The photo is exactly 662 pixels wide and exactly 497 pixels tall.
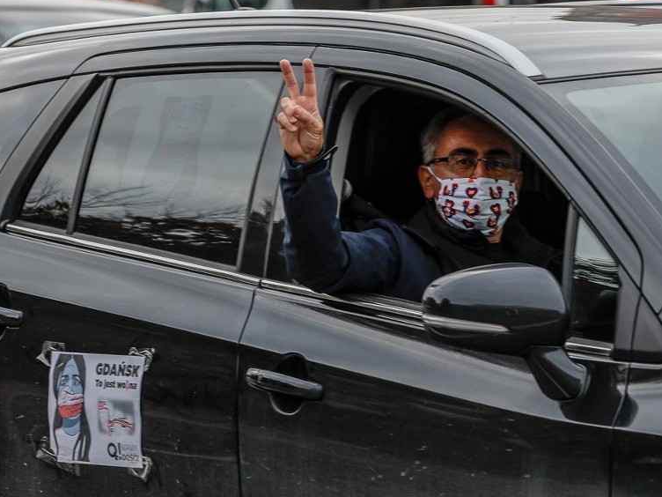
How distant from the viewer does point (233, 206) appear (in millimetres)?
6320

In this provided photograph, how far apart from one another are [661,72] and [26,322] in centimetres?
172

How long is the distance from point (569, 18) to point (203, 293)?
3.87ft

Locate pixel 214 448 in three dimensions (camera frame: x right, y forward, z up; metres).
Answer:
(-0.24, 5.95, -0.42)

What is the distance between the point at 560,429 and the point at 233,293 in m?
1.43

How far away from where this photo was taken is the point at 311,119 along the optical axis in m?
5.68

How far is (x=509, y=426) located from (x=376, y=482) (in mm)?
438

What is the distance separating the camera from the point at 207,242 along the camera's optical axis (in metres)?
6.39

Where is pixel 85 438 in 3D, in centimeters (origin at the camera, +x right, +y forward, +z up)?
(-56, 648, -43)

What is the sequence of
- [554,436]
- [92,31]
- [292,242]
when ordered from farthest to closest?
[92,31]
[292,242]
[554,436]

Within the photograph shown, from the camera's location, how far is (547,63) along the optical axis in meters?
5.67

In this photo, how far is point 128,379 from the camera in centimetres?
629

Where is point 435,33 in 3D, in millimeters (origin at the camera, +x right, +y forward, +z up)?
(220, 5988, 451)

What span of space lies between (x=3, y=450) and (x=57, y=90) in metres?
1.05

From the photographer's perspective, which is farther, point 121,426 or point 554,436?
point 121,426

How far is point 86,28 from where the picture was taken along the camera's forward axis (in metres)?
7.88

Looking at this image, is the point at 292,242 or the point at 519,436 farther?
the point at 292,242

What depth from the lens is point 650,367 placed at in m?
4.77

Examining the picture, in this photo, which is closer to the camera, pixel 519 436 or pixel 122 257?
pixel 519 436

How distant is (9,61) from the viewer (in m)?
7.95

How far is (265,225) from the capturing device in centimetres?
614

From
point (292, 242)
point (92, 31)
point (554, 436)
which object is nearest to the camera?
point (554, 436)

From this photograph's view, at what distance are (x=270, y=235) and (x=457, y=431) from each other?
3.62 ft
